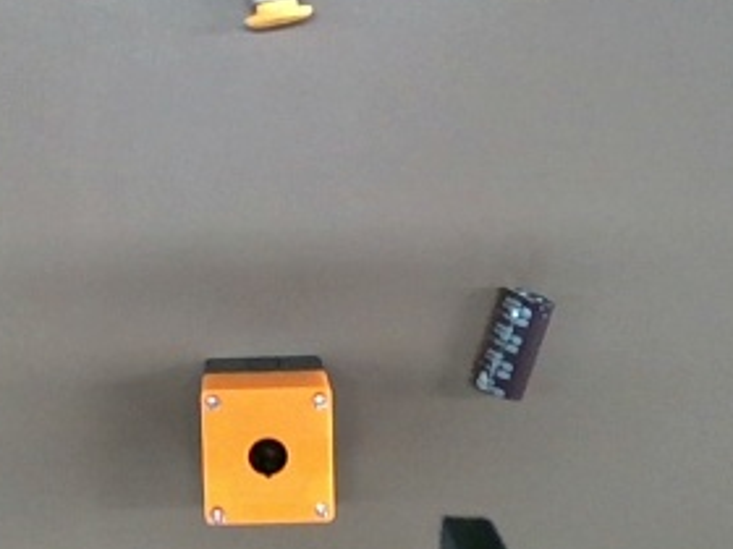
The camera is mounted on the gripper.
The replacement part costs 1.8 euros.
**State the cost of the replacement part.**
1.8 euros

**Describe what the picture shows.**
A plain grey-brown surface holds an orange box with a round hole and four corner screws, a dark cylinder with pale markings, and a yellow object partly cut off at the top, with a black object at the bottom edge.

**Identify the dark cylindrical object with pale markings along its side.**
It looks like an electrolytic capacitor.

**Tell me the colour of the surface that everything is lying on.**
The surface is a brownish grey.

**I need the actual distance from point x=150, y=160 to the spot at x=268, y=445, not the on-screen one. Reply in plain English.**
The direct distance between point x=150, y=160 and the spot at x=268, y=445 works out to 17.8 cm.

